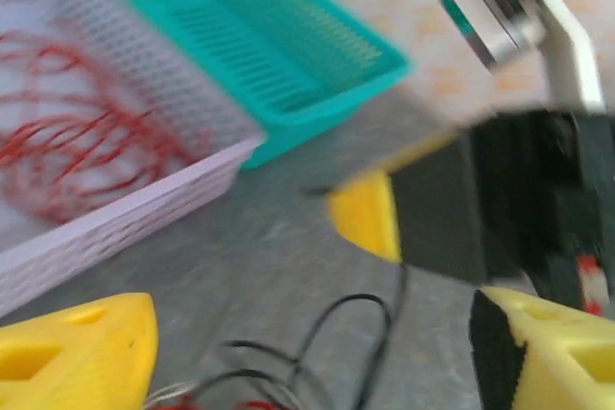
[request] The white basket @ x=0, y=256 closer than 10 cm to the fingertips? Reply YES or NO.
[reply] NO
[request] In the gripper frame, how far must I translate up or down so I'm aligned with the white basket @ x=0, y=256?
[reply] 9.9 cm down
